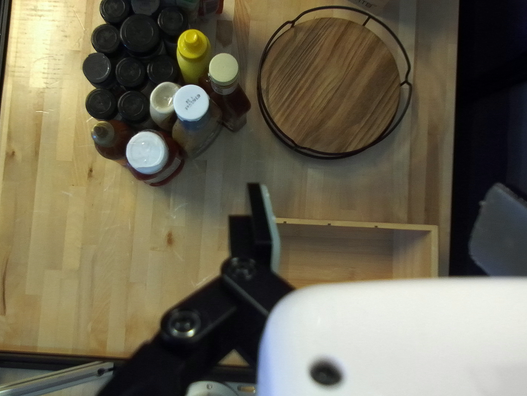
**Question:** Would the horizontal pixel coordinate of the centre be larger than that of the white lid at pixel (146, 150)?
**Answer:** yes

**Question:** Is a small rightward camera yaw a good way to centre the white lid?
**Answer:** no

